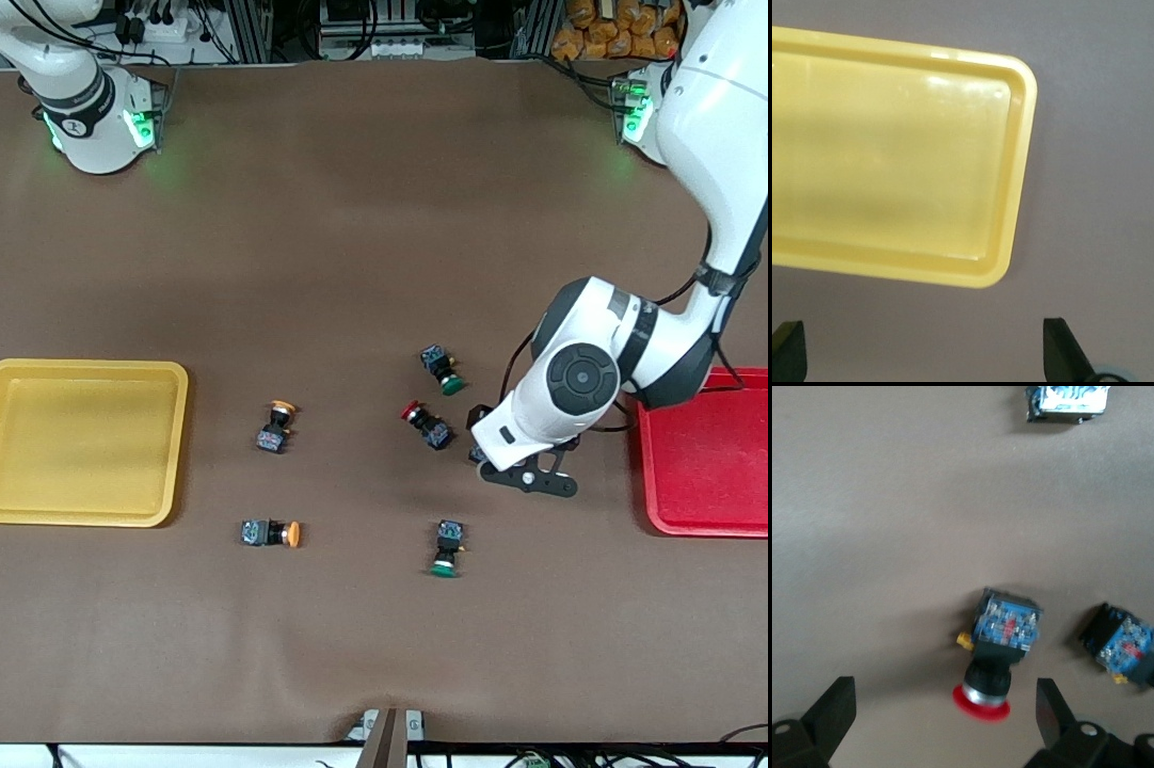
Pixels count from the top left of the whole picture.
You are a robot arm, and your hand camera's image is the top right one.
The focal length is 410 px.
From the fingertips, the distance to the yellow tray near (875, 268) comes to 31.8 centimeters.
